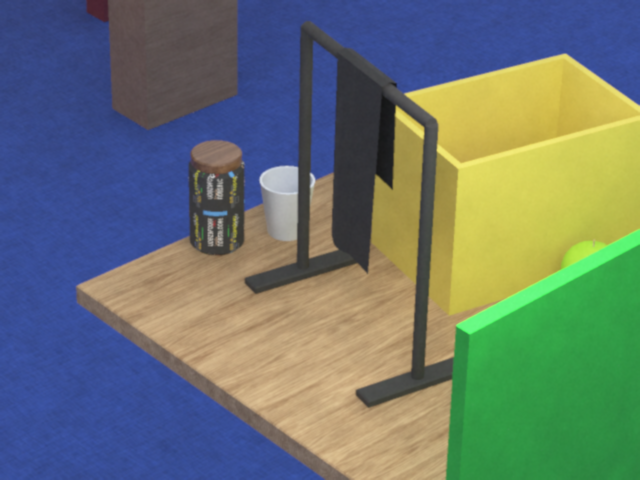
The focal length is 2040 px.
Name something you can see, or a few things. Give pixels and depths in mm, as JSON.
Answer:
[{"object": "jar", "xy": [216, 197], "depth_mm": 2697}]

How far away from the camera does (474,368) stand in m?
2.111

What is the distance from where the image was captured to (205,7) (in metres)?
4.776

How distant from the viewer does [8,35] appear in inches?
205.80

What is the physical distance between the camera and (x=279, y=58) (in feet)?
16.890

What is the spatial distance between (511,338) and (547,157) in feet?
1.669

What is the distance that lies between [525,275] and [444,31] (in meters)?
2.687

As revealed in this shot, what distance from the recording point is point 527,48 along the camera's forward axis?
5.223 metres

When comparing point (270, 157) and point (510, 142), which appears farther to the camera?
point (270, 157)

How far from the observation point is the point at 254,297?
2.668 meters

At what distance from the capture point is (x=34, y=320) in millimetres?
4141

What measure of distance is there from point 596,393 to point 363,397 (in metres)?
0.310

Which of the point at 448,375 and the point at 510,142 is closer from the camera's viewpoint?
the point at 448,375

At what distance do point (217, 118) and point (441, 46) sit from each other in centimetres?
68.7

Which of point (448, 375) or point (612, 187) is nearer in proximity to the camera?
point (448, 375)

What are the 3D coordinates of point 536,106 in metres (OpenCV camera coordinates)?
(0.298, -0.184, 2.804)

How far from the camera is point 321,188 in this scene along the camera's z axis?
2.908m

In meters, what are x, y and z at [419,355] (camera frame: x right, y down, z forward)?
(0.121, 0.141, 2.480)
